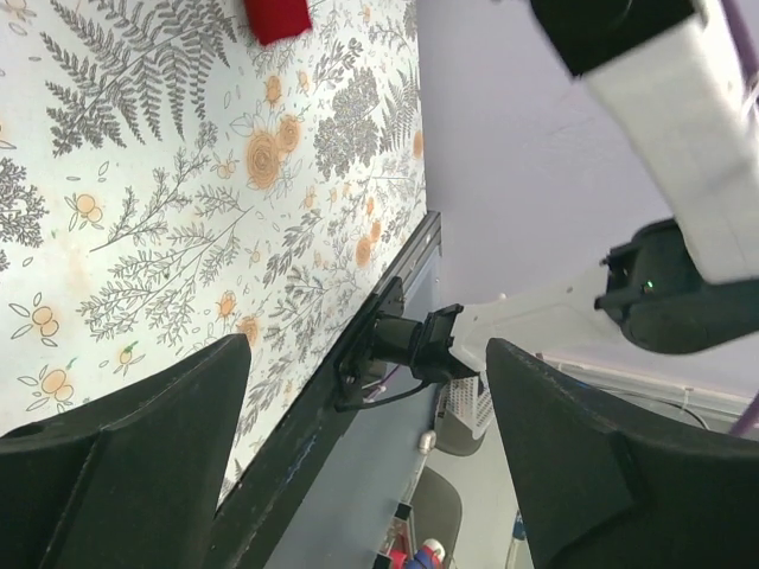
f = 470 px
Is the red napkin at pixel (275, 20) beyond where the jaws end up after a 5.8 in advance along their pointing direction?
yes
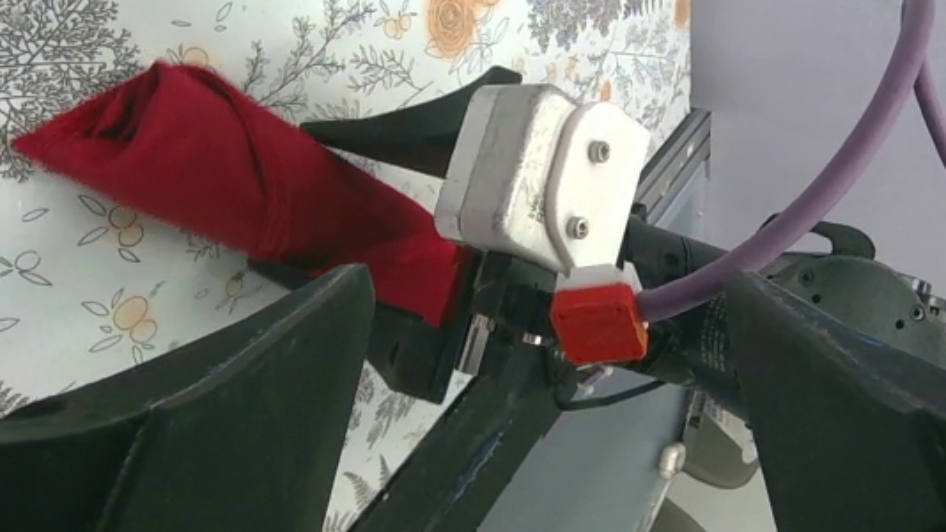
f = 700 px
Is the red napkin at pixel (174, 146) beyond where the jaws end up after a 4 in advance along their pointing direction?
no
